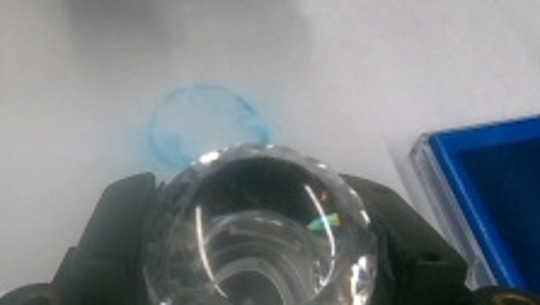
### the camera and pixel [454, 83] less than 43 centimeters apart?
Yes.

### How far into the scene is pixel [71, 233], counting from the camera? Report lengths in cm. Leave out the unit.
18.2

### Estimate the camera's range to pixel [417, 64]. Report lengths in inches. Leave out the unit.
9.9

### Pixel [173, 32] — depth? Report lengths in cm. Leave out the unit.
24.0

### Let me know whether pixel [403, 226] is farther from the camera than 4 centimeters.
Yes.

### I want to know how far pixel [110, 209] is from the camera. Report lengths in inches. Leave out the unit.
3.5

